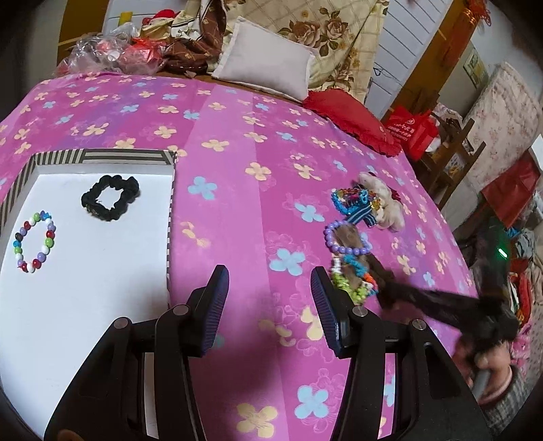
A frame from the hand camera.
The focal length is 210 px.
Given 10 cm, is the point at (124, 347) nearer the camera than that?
yes
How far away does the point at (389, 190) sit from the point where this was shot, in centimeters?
34.6
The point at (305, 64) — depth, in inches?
30.1
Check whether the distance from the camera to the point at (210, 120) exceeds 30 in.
no
